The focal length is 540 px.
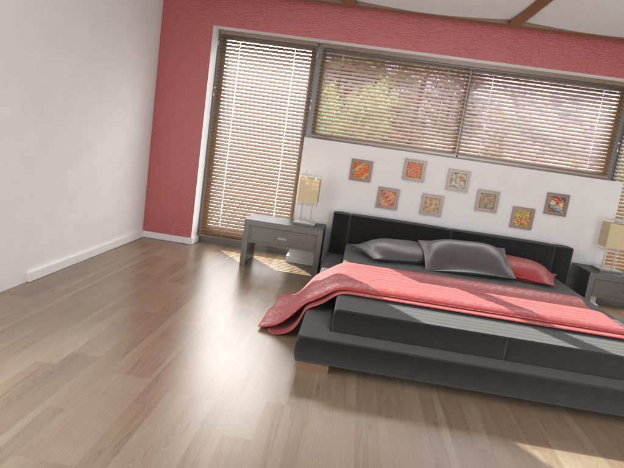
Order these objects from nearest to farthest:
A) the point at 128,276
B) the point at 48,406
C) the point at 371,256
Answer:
the point at 48,406 < the point at 128,276 < the point at 371,256

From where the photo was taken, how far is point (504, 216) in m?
4.98

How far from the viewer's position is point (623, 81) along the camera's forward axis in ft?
16.2

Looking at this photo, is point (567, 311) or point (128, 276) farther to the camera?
point (128, 276)

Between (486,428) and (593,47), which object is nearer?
(486,428)

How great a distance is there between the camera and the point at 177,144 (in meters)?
5.26

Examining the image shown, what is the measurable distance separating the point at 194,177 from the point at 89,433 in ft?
11.7

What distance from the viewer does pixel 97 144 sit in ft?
13.9

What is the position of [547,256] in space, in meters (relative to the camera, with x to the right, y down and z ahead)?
(2.10, 0.20, 4.81)

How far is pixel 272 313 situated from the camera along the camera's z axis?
351 cm

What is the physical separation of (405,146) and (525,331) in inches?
104

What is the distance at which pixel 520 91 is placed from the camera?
201 inches

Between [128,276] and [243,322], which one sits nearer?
[243,322]

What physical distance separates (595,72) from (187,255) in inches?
158

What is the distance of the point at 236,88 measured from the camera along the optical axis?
17.4ft

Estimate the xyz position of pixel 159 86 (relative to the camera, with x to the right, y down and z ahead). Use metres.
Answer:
(-1.46, -1.41, 5.19)

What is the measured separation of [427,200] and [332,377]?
8.74 ft

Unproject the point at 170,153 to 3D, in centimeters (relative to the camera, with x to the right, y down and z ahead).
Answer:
(-138, -78, 528)

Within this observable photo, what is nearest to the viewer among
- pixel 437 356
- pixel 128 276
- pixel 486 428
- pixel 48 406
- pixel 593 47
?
pixel 48 406

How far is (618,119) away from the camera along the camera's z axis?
5.05 metres

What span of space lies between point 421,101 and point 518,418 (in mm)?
3349

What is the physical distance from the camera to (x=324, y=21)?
16.2 ft

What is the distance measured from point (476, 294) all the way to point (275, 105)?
2.84m
